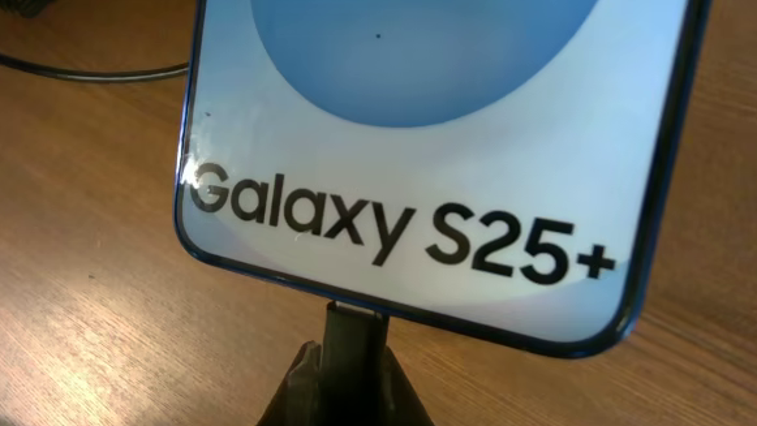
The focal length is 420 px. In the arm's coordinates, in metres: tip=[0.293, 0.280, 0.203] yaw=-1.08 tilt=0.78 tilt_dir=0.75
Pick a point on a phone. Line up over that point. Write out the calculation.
Phone: at (433, 117)
Where the gripper would land: (354, 365)
Gap right in the image ~ 0.022 m
Gap up in the image ~ 0.036 m
Image right, in the arm's axes = (cos(yaw), sin(yaw)) = (cos(-1.08), sin(-1.08)) = (0.471, -0.882)
Image up, in the arm's axes = (-sin(yaw), cos(yaw)) = (0.882, 0.471)
Move = gap right * image right + gap up * image up = 0.022 * (0.471, -0.882) + 0.036 * (0.882, 0.471) = (0.042, -0.002) m
Goal = tip + move = (0.293, 0.280) + (0.042, -0.002) = (0.335, 0.278) m
Distance to move = sqrt(0.042**2 + (-0.002)**2) = 0.042 m
Lined up before the move (within 0.02 m)? 0.042 >= 0.02, so no
